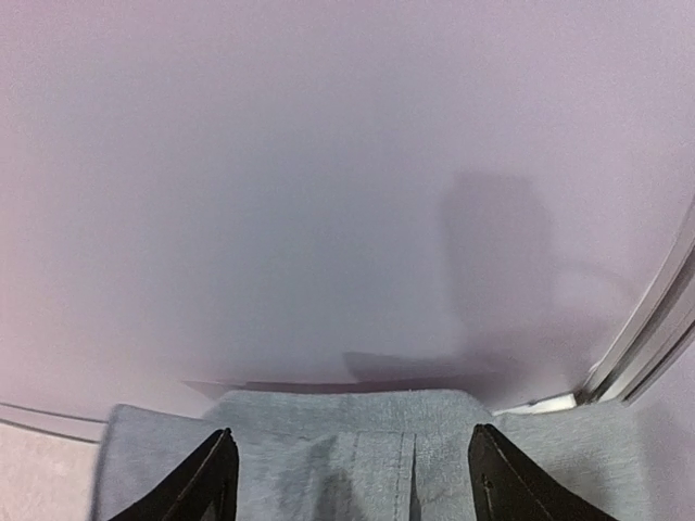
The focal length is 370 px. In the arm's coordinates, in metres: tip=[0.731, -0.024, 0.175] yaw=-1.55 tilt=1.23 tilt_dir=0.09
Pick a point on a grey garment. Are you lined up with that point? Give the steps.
Grey garment: at (321, 456)
Going straight down, the gripper lands at: (379, 482)
Error right in the image: about -0.023 m
Error up in the image: about 0.012 m
Image right, in the arm's axes = (cos(yaw), sin(yaw)) = (cos(-1.55), sin(-1.55)) = (0.021, -1.000)
Image up, in the arm's axes = (-sin(yaw), cos(yaw)) = (1.000, 0.021)
Move = error right * image right + error up * image up = -0.023 * (0.021, -1.000) + 0.012 * (1.000, 0.021) = (0.012, 0.023) m
Goal = tip + move = (0.731, -0.024) + (0.012, 0.023) = (0.743, -0.001) m
Length of the move = sqrt(0.012^2 + 0.023^2) = 0.026 m
Lined up (within 0.02 m)? 0.026 >= 0.02, so no
